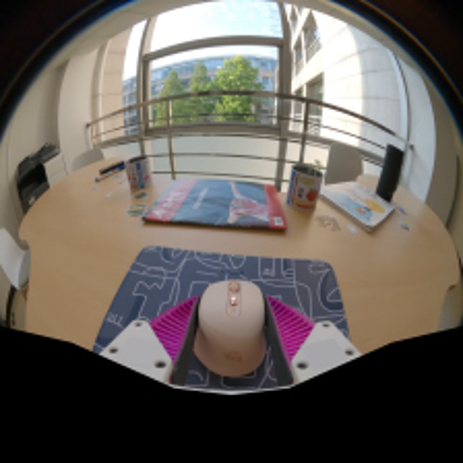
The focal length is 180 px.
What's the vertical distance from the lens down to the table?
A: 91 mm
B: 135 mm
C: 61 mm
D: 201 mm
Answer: D
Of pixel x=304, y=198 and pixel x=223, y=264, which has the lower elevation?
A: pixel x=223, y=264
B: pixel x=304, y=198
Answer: A
